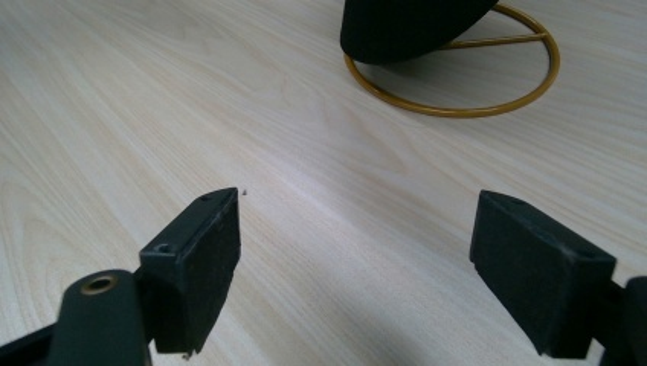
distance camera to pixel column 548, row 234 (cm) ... 7.0
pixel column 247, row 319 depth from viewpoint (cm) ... 15.1
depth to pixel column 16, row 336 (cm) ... 15.2
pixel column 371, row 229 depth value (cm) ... 17.3
